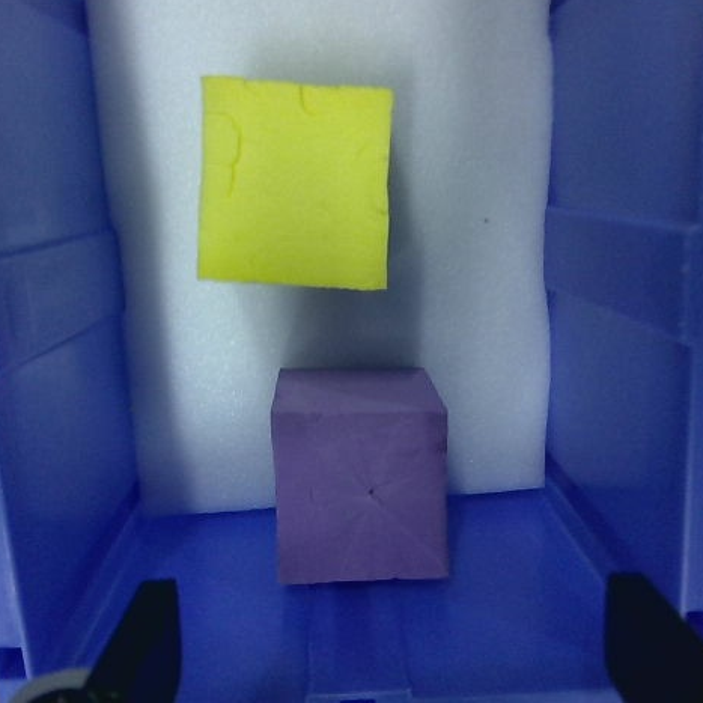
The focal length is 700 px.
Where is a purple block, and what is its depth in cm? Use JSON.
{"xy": [362, 496], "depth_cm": 23.1}
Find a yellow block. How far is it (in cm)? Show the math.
Location: (295, 181)
Opposite edges: (291, 285), (298, 85)
Apparent size = √((298 - 291)² + (285 - 85)²) = 200 px
Physical size ≈ 6.2 cm
Distance = focal length · physical size / apparent size = 700 · 6.2 / 200 = 21.7 cm
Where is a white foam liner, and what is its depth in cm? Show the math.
Location: (496, 283)
Opposite edges: (121, 246), (542, 246)
Apparent size = 542 - 121 = 421 px
Physical size ≈ 16.7 cm
Distance = focal length · physical size / apparent size = 700 · 16.7 / 421 = 27.8 cm
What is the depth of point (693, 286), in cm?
17.8
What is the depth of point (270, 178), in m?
0.22
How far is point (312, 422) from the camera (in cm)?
22.7
